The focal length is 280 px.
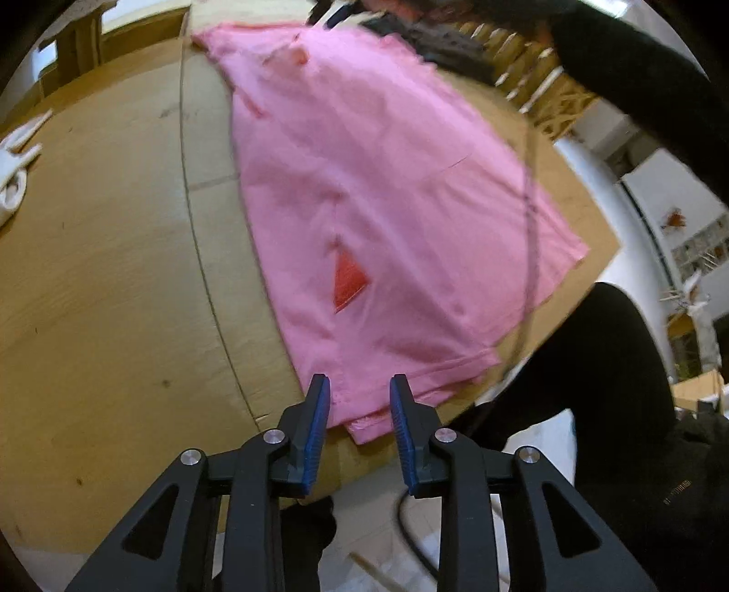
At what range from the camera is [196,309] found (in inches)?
6.08

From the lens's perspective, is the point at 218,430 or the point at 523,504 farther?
the point at 218,430

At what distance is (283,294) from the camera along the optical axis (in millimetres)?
167

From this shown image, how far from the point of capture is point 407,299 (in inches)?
6.93

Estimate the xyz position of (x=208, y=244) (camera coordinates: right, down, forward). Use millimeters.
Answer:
(-103, -43, 170)

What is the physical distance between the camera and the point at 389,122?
0.781 feet

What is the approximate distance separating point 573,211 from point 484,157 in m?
0.210

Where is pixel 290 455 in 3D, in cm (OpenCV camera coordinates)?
(-2.0, 4.3, 7.2)

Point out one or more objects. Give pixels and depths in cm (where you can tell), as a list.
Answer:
- thin dark cable (531, 255)
- pink t-shirt (387, 191): 20.5 cm

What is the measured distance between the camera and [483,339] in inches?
7.37

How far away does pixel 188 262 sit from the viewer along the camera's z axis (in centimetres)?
16.2

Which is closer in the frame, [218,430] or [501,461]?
[501,461]

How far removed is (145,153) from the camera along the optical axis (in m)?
0.177

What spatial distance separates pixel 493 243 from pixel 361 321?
145 millimetres

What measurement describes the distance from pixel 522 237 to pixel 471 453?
24.9cm

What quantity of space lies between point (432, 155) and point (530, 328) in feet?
0.610

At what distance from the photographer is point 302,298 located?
0.551 feet

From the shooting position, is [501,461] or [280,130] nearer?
[501,461]
